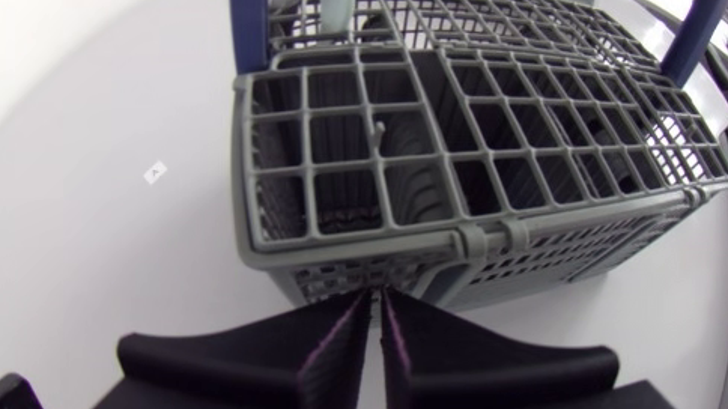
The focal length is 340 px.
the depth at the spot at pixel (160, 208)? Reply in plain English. The spot at pixel (160, 208) appears at a camera distance of 21.4 cm.
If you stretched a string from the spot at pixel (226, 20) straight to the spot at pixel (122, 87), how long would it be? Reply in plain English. Taking depth into account, the spot at pixel (226, 20) and the spot at pixel (122, 87) are 14.7 cm apart.
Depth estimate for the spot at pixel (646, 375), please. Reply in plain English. As far as I can tell, the spot at pixel (646, 375) is 15.3 cm from the camera.
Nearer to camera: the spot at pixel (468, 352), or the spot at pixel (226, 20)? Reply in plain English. Of the spot at pixel (468, 352) and the spot at pixel (226, 20), the shallower in depth is the spot at pixel (468, 352).
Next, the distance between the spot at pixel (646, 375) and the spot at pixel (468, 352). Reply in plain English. The 3D distance between the spot at pixel (646, 375) and the spot at pixel (468, 352) comes to 22.6 cm.
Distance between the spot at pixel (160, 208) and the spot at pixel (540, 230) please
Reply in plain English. Measured in 3D, the distance from the spot at pixel (160, 208) to the spot at pixel (540, 230) is 23.3 cm.
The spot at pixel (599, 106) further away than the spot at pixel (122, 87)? No
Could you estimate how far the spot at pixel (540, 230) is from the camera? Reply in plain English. The image puts the spot at pixel (540, 230) at a depth of 9.4 cm.
